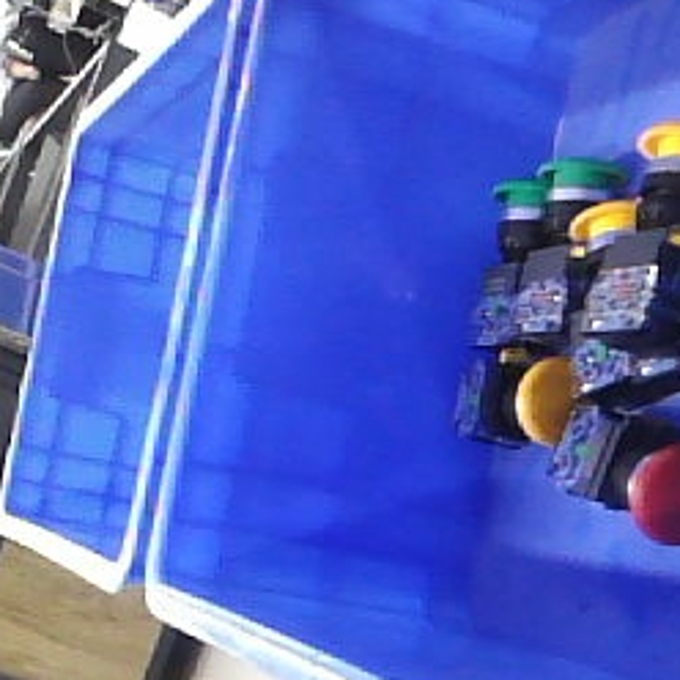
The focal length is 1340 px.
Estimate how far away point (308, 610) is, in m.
0.605
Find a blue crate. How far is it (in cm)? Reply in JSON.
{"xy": [152, 146], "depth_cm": 101.0}
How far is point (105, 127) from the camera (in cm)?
100.4
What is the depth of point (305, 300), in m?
0.631
